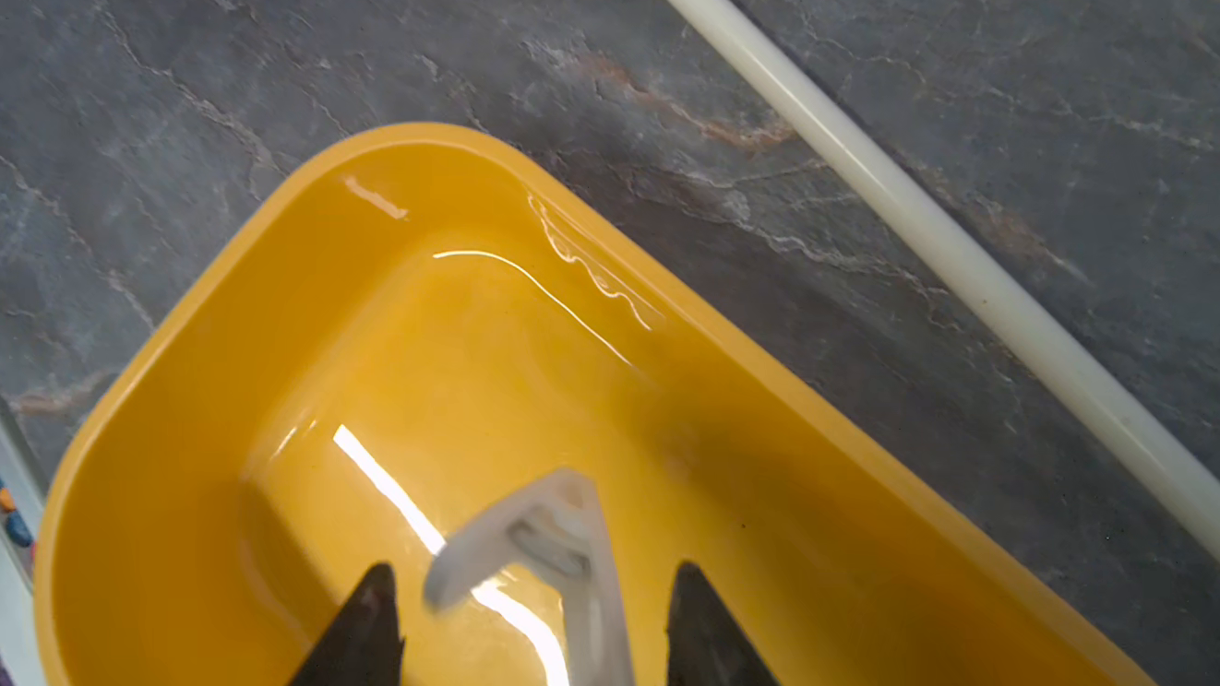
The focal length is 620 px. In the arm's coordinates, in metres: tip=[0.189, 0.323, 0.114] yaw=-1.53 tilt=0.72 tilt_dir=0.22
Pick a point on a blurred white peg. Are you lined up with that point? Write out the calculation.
Blurred white peg: at (557, 576)
Spot straight below the gripper: (580, 509)
Offset right in the image ≈ -0.008 m
Offset up in the image ≈ -0.019 m
Image right, in the arm's axes = (cos(yaw), sin(yaw)) = (cos(-1.53), sin(-1.53)) = (0.041, -0.999)
Image up, in the arm's axes = (-sin(yaw), cos(yaw)) = (0.999, 0.041)
Move = offset right × image right + offset up × image up = -0.008 × (0.041, -0.999) + (-0.019) × (0.999, 0.041) = (-0.019, 0.007) m
Target = tip + move = (0.189, 0.323) + (-0.019, 0.007) = (0.170, 0.330) m
Length of the move = √((-0.019)² + 0.007²) = 0.02025 m
Lined up (within 0.02 m)? 0.02025 ≥ 0.02, so no
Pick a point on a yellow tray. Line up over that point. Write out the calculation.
Yellow tray: at (230, 384)
Spot straight below the gripper: (580, 509)
Offset right in the image ≈ -0.106 m
Offset up in the image ≈ 0.033 m
Image right, in the arm's axes = (cos(yaw), sin(yaw)) = (cos(-1.53), sin(-1.53)) = (0.041, -0.999)
Image up, in the arm's axes = (-sin(yaw), cos(yaw)) = (0.999, 0.041)
Move = offset right × image right + offset up × image up = -0.106 × (0.041, -0.999) + 0.033 × (0.999, 0.041) = (0.029, 0.107) m
Target = tip + move = (0.189, 0.323) + (0.029, 0.107) = (0.218, 0.430) m
Length of the move = √(0.029² + 0.107²) = 0.111 m
Already lined up (within 0.02 m)? 0.111 ≥ 0.02, so no
